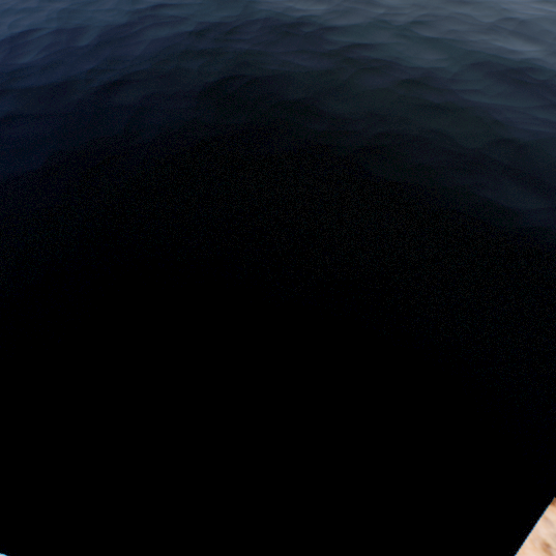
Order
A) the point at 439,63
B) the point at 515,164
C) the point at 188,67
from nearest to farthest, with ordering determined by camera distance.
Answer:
1. the point at 515,164
2. the point at 188,67
3. the point at 439,63

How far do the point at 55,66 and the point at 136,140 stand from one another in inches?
493

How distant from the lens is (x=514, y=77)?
90.4 feet

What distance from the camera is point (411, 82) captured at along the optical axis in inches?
1046

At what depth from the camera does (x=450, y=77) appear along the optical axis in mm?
27214

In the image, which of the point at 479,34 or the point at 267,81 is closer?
the point at 267,81

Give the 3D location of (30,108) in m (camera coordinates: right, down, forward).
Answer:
(-18.28, -12.52, 22.81)

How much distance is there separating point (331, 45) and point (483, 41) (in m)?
13.9

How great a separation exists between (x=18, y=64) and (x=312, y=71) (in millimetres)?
24413

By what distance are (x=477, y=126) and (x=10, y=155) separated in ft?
105

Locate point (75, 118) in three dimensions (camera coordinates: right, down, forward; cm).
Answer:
(-1465, -1148, 2249)

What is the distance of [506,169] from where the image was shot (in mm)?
21993

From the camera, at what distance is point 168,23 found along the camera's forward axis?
98.4 ft

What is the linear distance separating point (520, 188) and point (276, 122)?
16185 mm

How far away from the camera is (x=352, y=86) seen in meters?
26.0

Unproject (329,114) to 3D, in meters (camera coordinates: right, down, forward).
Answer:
(3.71, -12.05, 24.05)

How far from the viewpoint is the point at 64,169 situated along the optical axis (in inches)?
787

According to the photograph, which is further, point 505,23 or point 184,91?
point 505,23

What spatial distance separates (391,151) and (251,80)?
41.8 ft

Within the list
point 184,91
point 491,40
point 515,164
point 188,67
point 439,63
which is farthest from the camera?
point 491,40

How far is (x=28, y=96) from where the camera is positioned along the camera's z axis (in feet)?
77.0

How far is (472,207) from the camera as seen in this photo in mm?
20120

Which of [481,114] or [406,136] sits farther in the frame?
[481,114]
